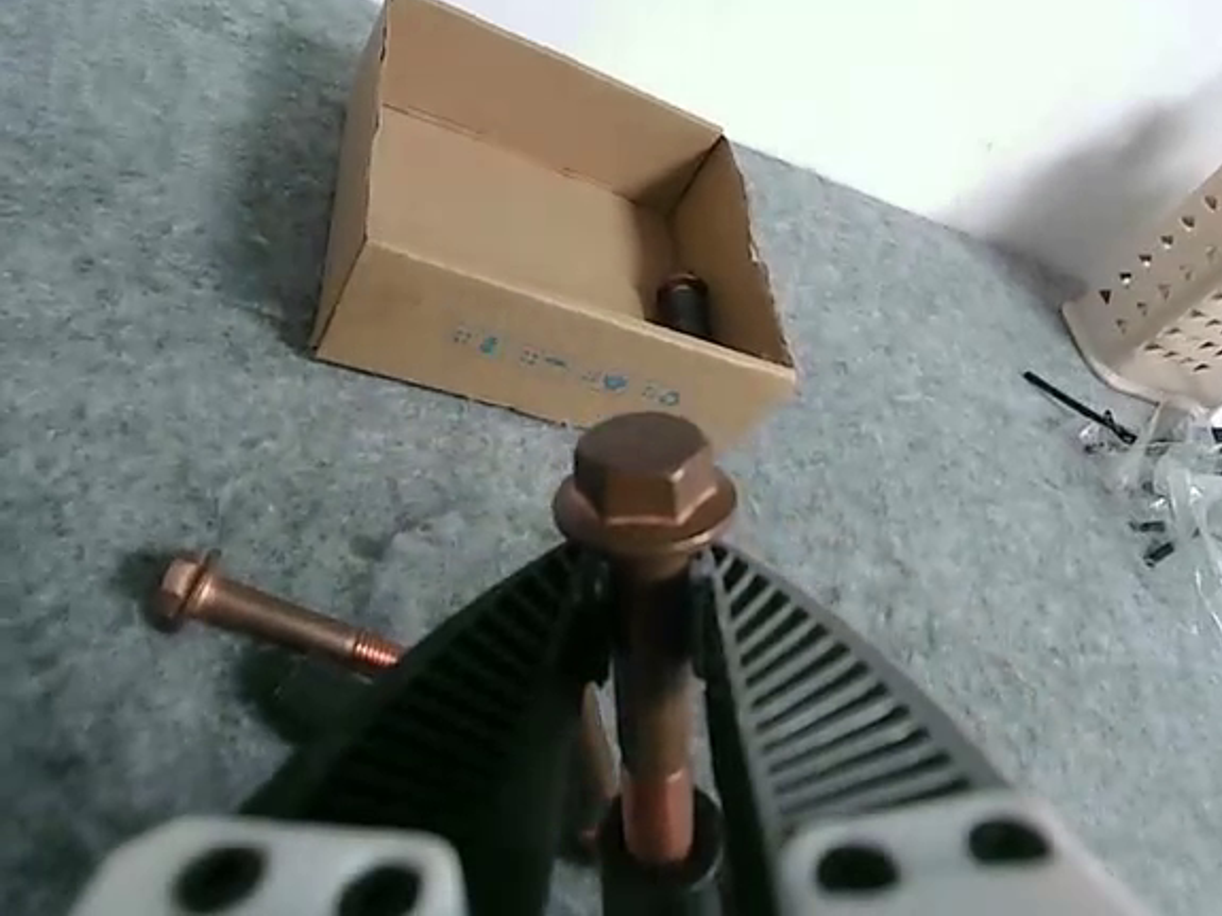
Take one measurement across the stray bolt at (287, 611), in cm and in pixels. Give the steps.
Real span ≈ 4.8 cm
Edges: (161, 581), (367, 631)
Span in the image = √((367 − 161)² + (631 − 581)²) = 212 px
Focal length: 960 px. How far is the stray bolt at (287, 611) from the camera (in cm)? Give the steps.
Depth = focal length × real span / span in the image = 960 × 4.8 / 212 = 21.7 cm
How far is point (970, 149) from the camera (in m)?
0.575
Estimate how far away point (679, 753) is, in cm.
12.4
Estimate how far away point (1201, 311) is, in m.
0.547
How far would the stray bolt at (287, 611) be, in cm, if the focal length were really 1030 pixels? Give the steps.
Depth = focal length × real span / span in the image = 1030 × 4.8 / 212 = 23.3 cm
